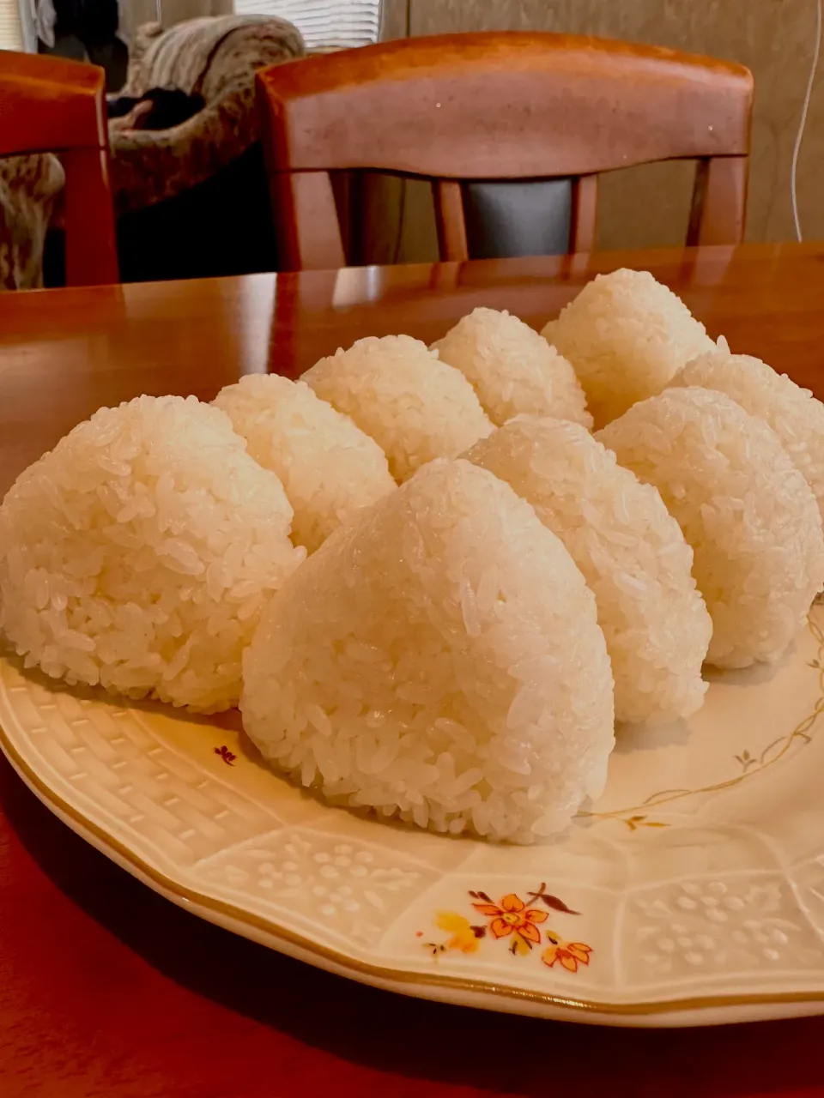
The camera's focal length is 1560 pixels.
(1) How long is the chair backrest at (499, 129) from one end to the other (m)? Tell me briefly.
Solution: 0.45 m.
